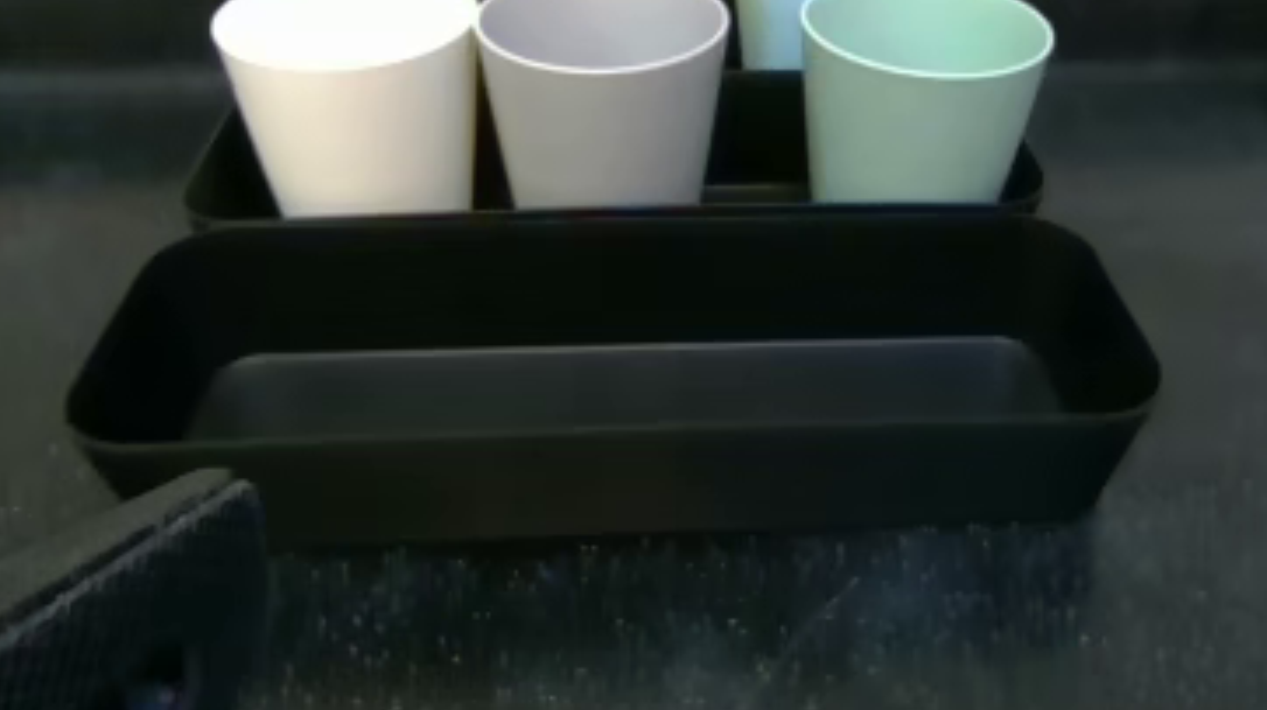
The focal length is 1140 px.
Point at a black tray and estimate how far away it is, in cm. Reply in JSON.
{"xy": [666, 372], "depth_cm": 33.2}
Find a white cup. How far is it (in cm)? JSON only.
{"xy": [362, 15], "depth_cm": 36.0}
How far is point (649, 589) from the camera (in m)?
0.269
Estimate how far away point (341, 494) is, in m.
0.261
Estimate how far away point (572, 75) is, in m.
0.307
